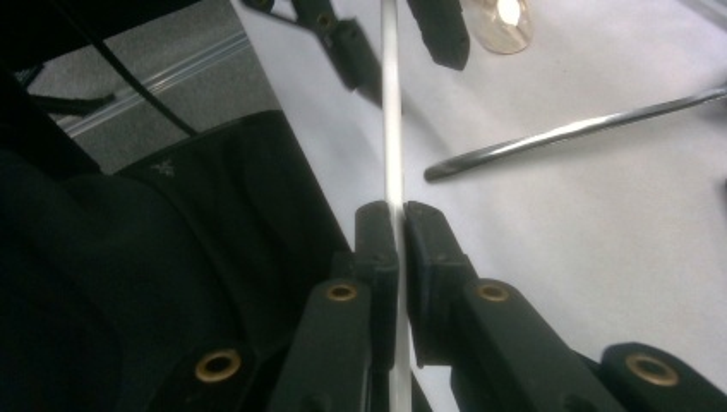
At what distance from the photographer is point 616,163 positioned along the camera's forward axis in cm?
16.9

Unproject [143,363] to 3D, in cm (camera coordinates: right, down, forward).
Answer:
(-11.7, 8.4, 19.8)

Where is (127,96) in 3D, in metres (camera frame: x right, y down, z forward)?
(-0.744, -0.345, 1.170)

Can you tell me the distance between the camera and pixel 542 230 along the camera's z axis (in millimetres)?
162

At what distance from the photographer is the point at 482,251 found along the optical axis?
163 mm

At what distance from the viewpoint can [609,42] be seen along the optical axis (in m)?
0.198

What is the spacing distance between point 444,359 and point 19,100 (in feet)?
1.380

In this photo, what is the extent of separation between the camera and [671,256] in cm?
14.9

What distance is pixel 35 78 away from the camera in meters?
1.268

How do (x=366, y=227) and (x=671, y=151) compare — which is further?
(x=671, y=151)

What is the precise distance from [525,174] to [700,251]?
7.2cm

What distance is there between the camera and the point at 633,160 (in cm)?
16.8

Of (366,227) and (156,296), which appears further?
(156,296)

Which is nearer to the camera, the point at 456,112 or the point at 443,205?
the point at 443,205

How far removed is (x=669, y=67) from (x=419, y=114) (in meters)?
0.126

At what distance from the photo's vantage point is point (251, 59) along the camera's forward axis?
3.805ft

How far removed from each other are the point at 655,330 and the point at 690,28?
0.529ft

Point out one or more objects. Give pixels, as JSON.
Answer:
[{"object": "white rod", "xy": [391, 129]}]
